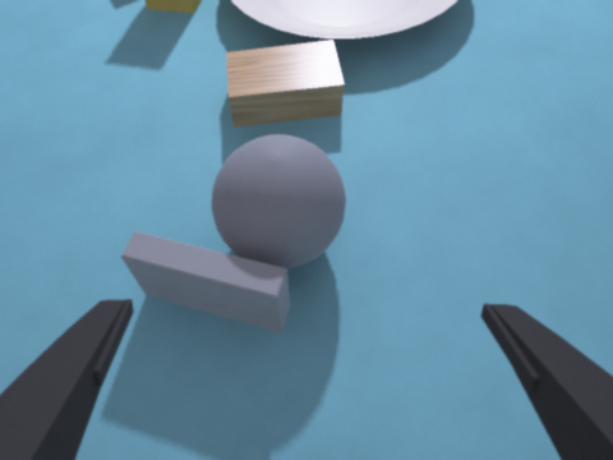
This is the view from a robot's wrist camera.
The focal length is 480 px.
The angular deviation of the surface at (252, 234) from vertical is 26 degrees.
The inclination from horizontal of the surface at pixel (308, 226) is 62 degrees.
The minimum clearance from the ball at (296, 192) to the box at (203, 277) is 0.6 cm.
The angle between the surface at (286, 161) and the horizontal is 9 degrees.
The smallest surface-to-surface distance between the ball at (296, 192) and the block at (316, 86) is 5.6 cm.
